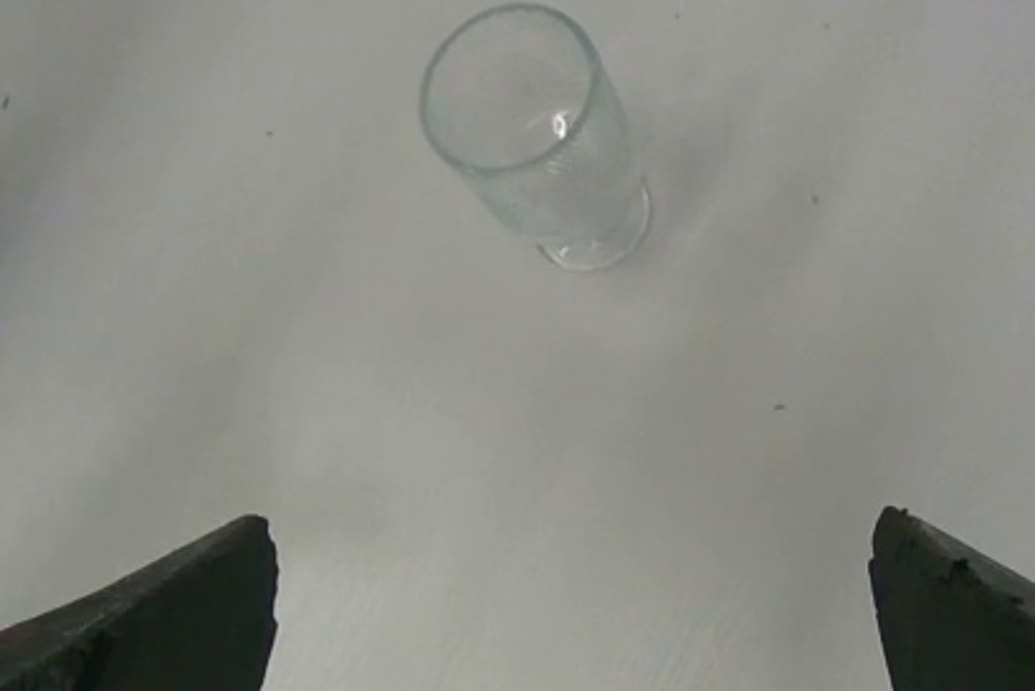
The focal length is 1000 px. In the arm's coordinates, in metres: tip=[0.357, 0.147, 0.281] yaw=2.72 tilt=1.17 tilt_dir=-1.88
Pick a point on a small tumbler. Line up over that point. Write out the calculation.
Small tumbler: at (520, 102)
Spot straight below the gripper: (744, 637)
Gap right in the picture: about -0.073 m
Gap up in the picture: about 0.202 m
Picture right, in the arm's axes = (cos(yaw), sin(yaw)) = (cos(2.72), sin(2.72)) = (-0.912, 0.409)
Picture up, in the arm's axes = (-sin(yaw), cos(yaw)) = (-0.409, -0.912)
Move = gap right * picture right + gap up * picture up = -0.073 * (-0.912, 0.409) + 0.202 * (-0.409, -0.912) = (-0.016, -0.214) m
New position = tip + move = (0.357, 0.147) + (-0.016, -0.214) = (0.341, -0.067) m
Length of the move = sqrt((-0.016)^2 + (-0.214)^2) = 0.215 m
Lined up before moving (within 0.02 m)? 0.215 >= 0.02, so no
